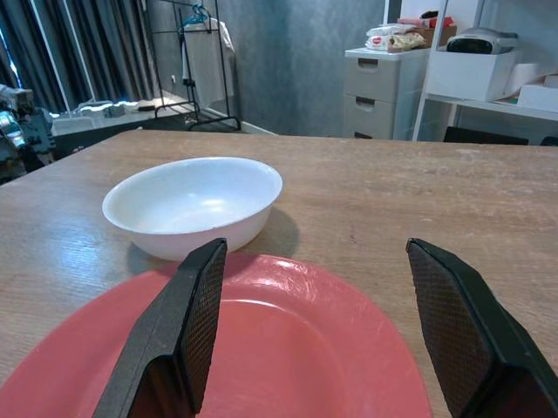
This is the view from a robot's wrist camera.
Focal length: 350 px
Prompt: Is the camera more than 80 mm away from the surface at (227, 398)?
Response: yes

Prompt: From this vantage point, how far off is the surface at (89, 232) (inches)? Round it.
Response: approx. 13 in

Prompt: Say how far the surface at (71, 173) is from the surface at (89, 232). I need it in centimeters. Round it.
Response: approx. 20 cm

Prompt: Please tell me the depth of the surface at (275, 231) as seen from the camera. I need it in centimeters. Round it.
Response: approx. 33 cm

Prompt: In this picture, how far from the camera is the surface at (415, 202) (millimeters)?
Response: approx. 367 mm

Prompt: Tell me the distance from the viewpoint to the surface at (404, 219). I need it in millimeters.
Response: approx. 336 mm

